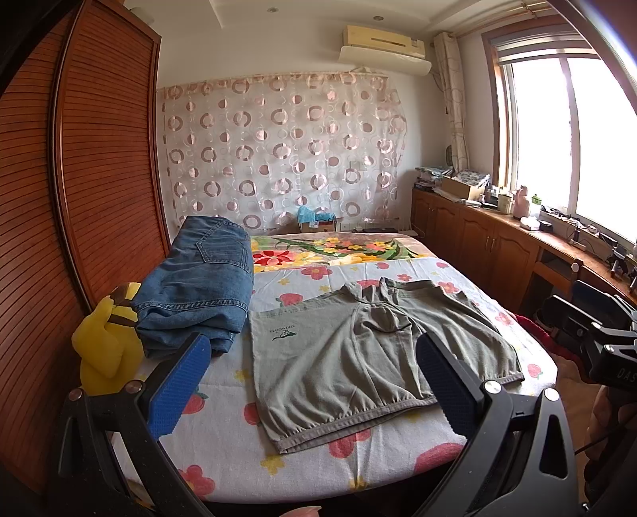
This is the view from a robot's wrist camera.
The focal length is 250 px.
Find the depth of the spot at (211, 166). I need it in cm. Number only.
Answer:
190.9
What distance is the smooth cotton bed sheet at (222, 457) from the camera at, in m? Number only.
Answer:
0.191
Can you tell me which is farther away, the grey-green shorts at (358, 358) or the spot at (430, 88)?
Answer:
spot at (430, 88)
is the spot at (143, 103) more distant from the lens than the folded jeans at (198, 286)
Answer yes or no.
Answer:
yes
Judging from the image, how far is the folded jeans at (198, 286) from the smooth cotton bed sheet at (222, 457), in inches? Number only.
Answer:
9.4
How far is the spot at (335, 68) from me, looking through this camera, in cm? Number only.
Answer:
164.9
